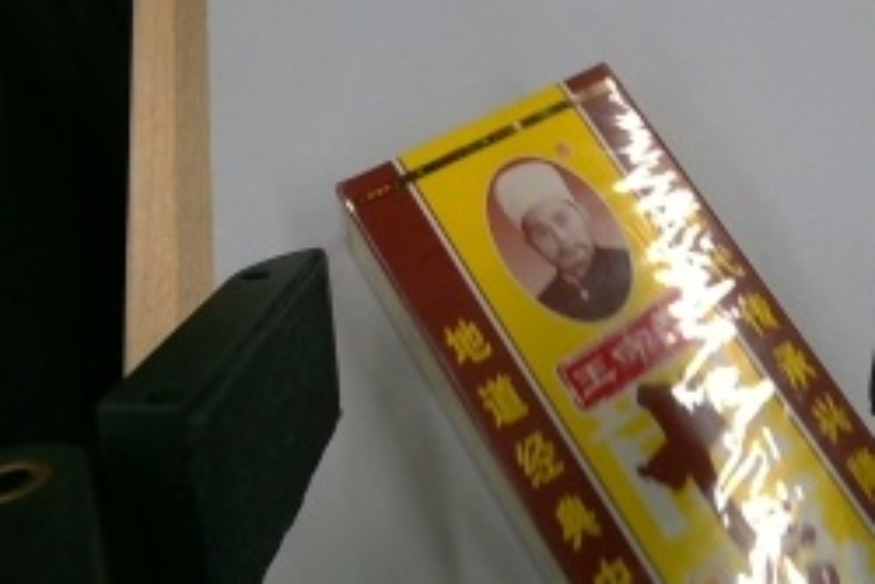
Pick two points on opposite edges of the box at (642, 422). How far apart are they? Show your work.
Actual size ≈ 5.9 cm
Opposite edges: (516, 512), (787, 319)
Apparent size = √((787 - 516)² + (512 - 319)²) = 333 px
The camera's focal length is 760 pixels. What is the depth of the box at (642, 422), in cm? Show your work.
Distance from the camera = focal length · actual size / apparent size = 760 · 5.9 / 333 = 13.5 cm
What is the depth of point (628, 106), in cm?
14.9
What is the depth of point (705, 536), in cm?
12.4
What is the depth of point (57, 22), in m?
0.24
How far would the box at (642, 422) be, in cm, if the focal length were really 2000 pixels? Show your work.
Distance from the camera = focal length · actual size / apparent size = 2000 · 5.9 / 333 = 35.4 cm
